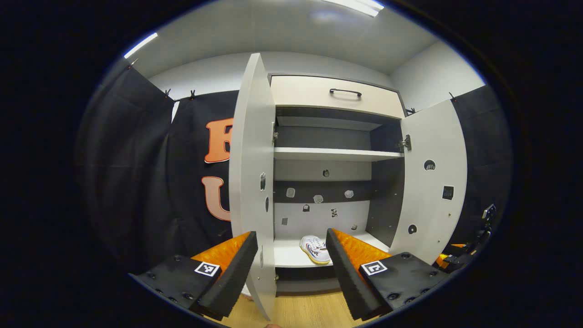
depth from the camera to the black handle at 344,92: 43 cm
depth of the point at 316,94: 43 cm
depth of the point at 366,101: 44 cm
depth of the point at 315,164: 70 cm
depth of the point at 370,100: 44 cm
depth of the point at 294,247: 56 cm
